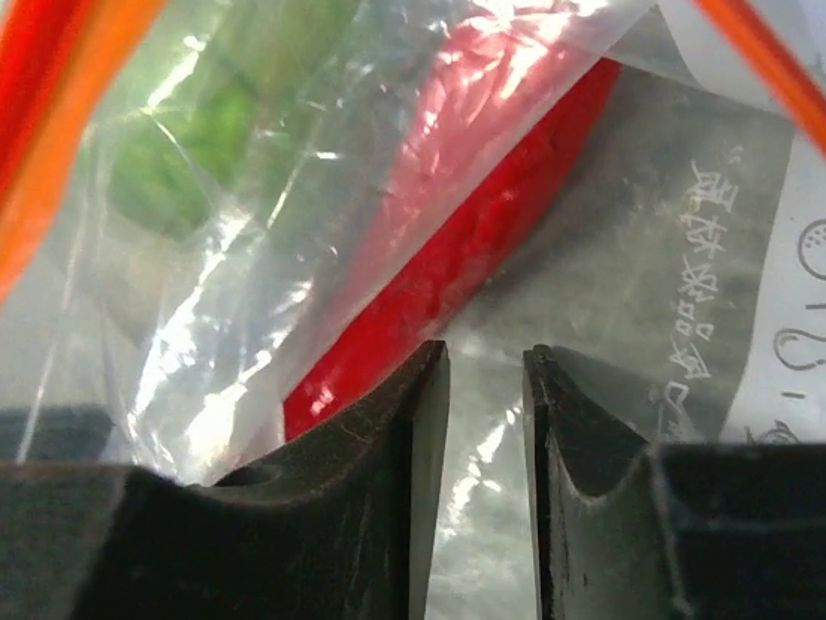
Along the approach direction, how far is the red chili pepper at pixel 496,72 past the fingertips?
The red chili pepper at pixel 496,72 is 2.0 centimetres ahead.
